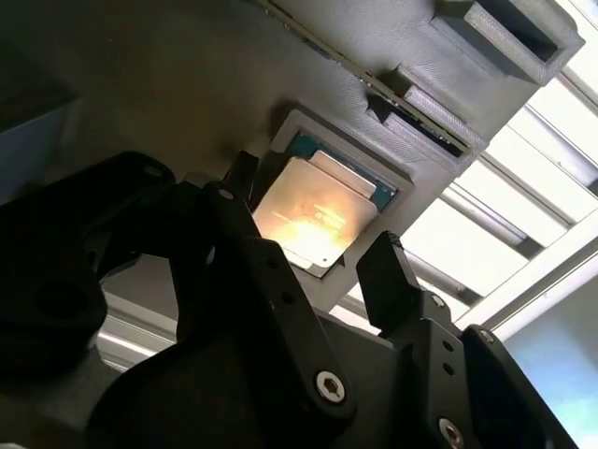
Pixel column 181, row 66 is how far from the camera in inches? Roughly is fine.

around 5 inches

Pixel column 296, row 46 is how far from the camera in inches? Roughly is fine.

around 5 inches

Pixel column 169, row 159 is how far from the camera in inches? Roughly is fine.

around 6 inches

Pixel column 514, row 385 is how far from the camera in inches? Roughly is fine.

around 4 inches

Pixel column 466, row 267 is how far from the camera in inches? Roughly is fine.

around 8 inches

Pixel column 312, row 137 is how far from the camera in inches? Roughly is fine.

around 5 inches

